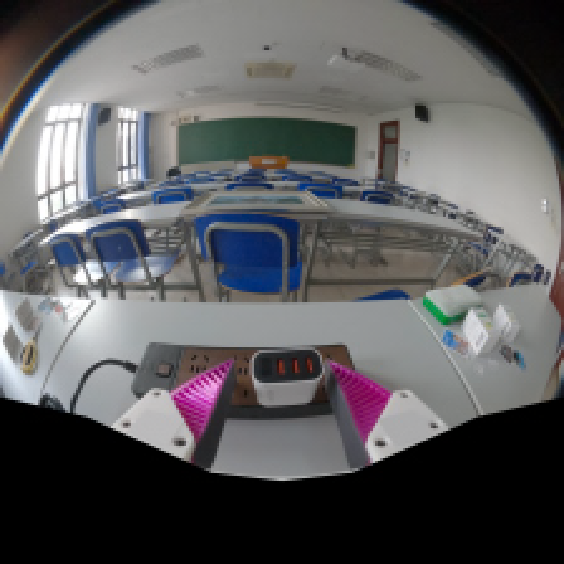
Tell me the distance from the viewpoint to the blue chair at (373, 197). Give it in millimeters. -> 1680
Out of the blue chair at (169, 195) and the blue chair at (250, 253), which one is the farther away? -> blue chair at (169, 195)
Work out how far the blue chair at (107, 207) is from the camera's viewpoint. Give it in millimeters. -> 1401
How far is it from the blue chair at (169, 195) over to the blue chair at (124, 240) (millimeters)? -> 1000
